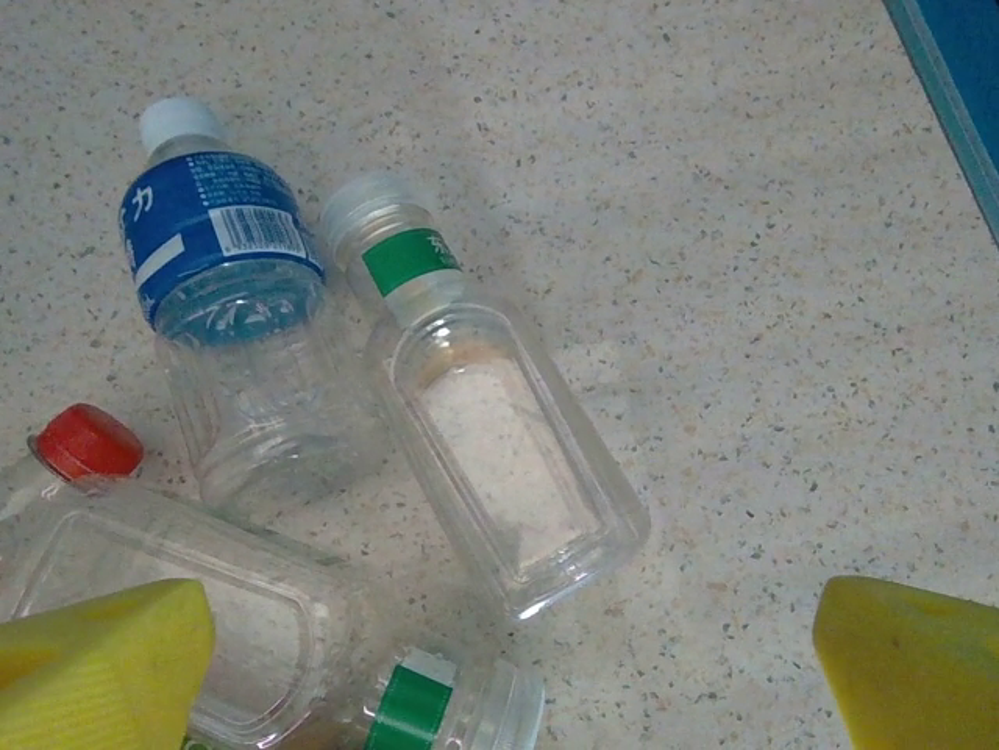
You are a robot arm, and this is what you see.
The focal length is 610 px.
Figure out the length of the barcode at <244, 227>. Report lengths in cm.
2.8 cm

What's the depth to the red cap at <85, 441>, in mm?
203 mm

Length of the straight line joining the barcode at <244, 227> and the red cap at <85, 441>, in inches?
3.5 in

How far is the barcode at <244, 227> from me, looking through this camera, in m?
0.204 m

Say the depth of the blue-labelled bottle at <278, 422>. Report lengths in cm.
18.8 cm

